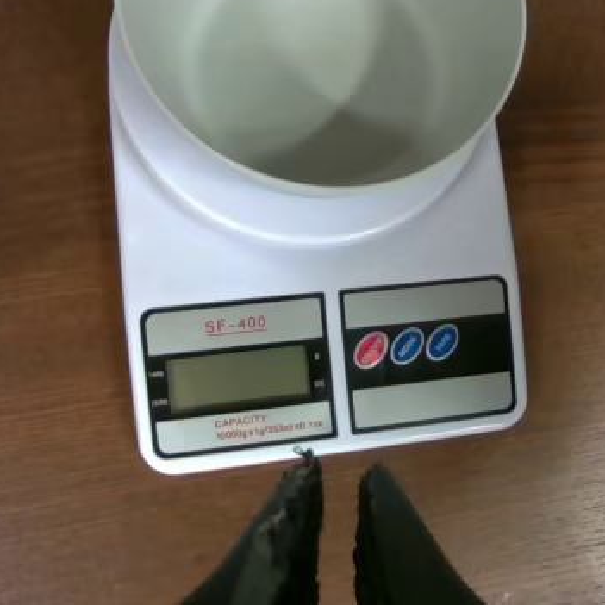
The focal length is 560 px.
How far forward must the end effector still travel before its fingertips come level with the scale at pixel (324,319)?
A) 0.174 m B) 0.119 m C) 0.081 m
B
How far forward must the end effector still travel before its fingertips come level with the blue MODE button at pixel (443,338)?
A) 0.121 m B) 0.060 m C) 0.029 m D) 0.015 m
A
Which direction and how far sideways to align the fingertips with the scale at pixel (324,319)?
0.009 m left
How far should you strafe to line up with the blue MODE button at pixel (443,338)?
A) 0.037 m left B) 0.037 m right
B
